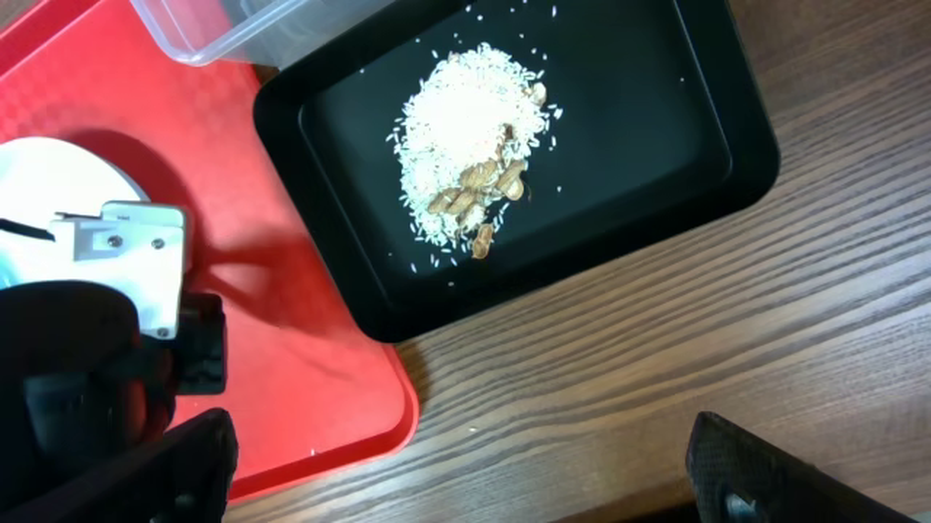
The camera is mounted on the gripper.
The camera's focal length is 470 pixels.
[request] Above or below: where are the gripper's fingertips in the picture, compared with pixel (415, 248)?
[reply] below
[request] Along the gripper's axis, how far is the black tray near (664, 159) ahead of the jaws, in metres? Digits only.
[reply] 0.220
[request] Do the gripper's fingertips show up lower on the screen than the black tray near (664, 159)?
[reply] yes
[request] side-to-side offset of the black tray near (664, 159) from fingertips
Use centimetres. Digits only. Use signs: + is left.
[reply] -12.4
